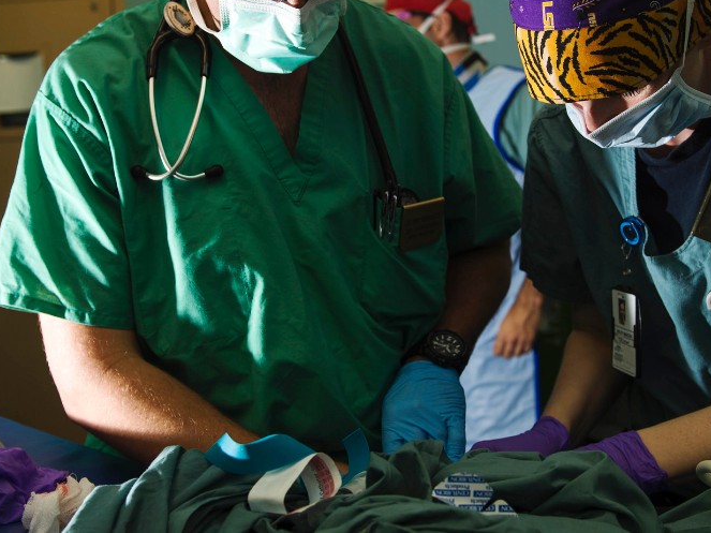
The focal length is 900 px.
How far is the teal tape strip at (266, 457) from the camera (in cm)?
92.1
